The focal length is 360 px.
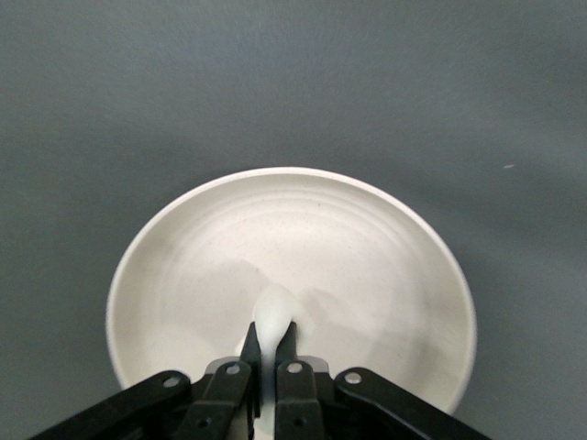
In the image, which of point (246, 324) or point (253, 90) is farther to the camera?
point (246, 324)

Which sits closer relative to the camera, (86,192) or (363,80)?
(363,80)

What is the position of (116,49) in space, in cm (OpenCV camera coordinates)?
(-9.3, -9.1, 18.3)

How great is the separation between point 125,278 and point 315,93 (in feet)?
0.48

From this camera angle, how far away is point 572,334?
21.7 centimetres

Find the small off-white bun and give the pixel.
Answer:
(273, 307)

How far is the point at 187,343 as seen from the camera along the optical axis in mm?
220

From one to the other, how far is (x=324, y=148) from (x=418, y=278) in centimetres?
8.9

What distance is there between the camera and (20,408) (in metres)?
0.25

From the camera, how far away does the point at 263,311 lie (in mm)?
207

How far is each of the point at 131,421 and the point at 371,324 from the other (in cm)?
14.7

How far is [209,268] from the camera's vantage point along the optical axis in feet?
0.69

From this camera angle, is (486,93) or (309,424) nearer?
(309,424)

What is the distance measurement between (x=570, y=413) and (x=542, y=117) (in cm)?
19.5

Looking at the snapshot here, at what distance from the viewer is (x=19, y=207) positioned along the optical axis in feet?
0.69

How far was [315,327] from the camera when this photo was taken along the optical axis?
21.6 centimetres

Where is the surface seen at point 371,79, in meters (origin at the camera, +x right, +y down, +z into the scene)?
(0.038, -0.074, 0.182)

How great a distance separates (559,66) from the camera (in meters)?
0.18
